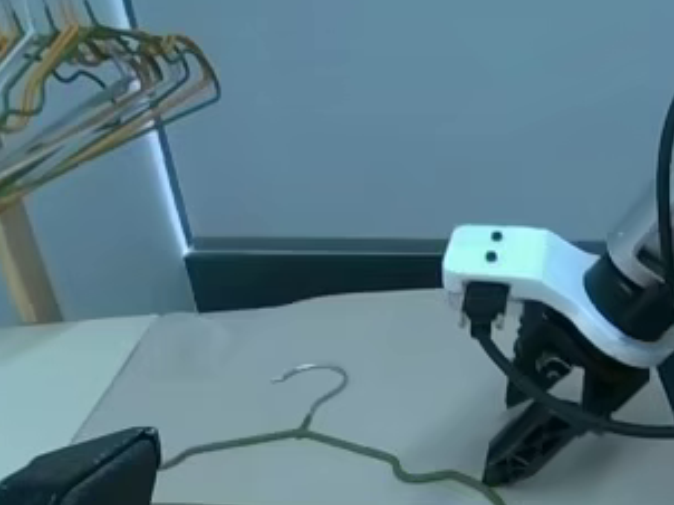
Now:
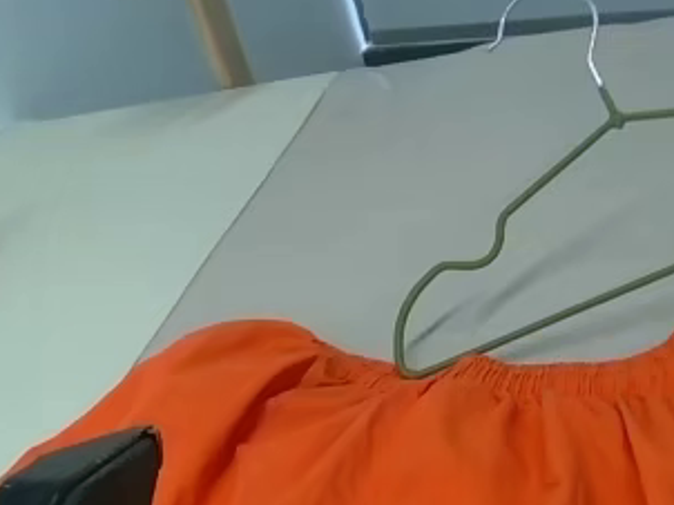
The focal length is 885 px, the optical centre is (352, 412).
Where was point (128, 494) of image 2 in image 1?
on the gripper
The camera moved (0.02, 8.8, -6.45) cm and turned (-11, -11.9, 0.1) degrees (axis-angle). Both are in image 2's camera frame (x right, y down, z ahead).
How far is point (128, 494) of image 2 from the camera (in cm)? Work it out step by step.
In image 1: it moves with the camera, so can't triangulate
Estimated depth ~ 9.4 cm
